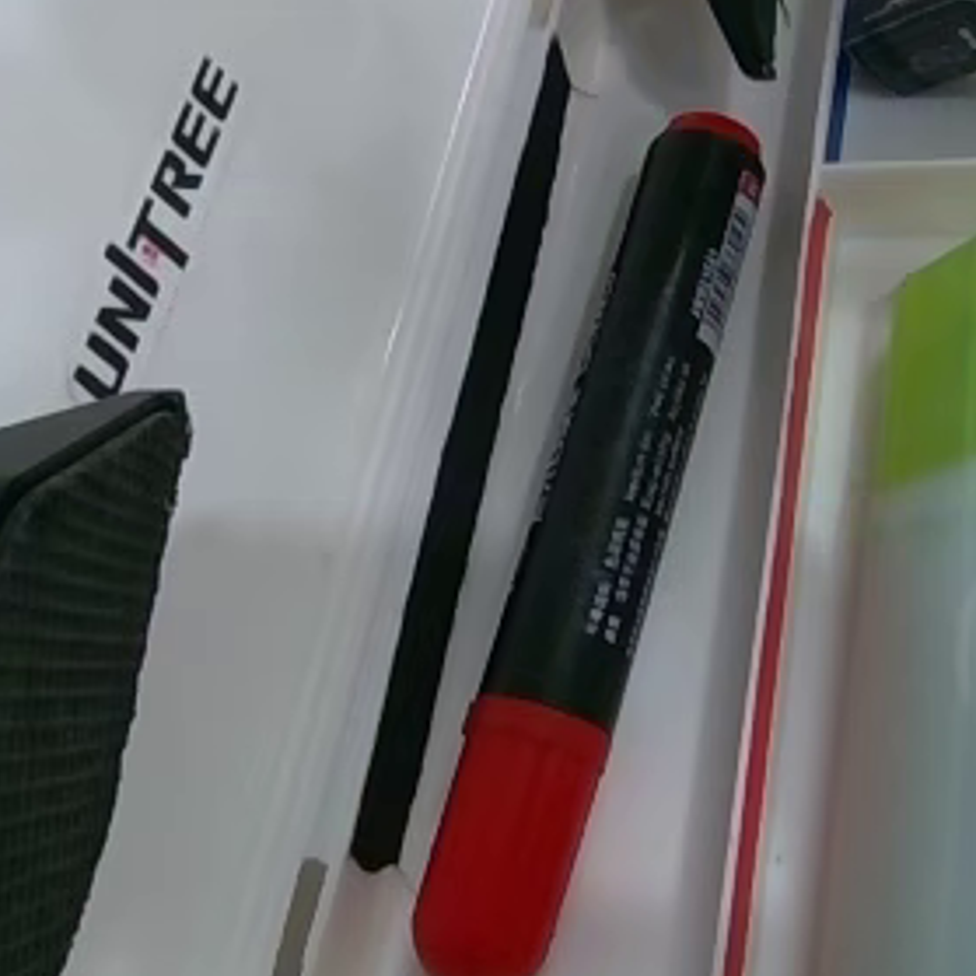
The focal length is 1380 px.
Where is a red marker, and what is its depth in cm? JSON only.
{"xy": [536, 739], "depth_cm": 14.7}
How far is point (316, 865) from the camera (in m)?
0.153
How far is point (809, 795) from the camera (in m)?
0.147
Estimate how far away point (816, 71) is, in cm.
19.6
